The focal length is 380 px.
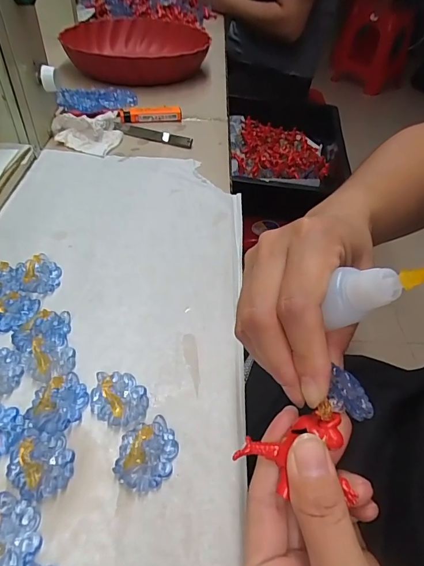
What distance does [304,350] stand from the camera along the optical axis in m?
0.157

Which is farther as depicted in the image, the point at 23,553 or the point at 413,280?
the point at 23,553

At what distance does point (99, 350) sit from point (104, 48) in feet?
2.192

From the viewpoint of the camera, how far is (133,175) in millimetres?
415

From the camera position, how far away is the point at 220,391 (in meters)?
0.238

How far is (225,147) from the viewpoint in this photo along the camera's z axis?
0.486 meters

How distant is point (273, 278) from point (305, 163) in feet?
2.374

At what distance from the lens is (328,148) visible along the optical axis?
94.6cm

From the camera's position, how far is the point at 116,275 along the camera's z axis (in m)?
0.306

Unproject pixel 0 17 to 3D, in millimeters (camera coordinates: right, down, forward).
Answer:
(-189, -237, 341)

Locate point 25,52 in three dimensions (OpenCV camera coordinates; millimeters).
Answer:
(-194, -240, 397)

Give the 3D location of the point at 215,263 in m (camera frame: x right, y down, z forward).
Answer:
(0.003, -0.016, 0.320)

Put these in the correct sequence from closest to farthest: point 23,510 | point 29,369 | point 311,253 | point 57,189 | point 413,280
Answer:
1. point 413,280
2. point 311,253
3. point 23,510
4. point 29,369
5. point 57,189

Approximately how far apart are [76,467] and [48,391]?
0.150ft

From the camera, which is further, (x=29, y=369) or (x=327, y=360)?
(x=29, y=369)

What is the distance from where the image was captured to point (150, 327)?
0.889 ft

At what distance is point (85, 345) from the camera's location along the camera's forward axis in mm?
257

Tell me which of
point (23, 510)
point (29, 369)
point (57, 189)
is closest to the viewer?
point (23, 510)

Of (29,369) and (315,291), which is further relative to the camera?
(29,369)

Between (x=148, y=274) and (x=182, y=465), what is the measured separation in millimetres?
152

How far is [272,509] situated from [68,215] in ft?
0.990

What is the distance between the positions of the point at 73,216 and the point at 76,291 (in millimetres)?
100

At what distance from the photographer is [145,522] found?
0.187m
